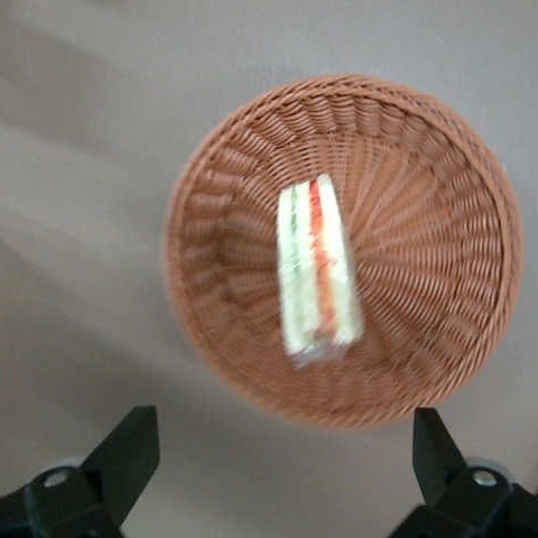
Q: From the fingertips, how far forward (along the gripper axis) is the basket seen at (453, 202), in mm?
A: The basket seen at (453, 202): 230 mm.
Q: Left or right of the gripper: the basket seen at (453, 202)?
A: Looks like right.
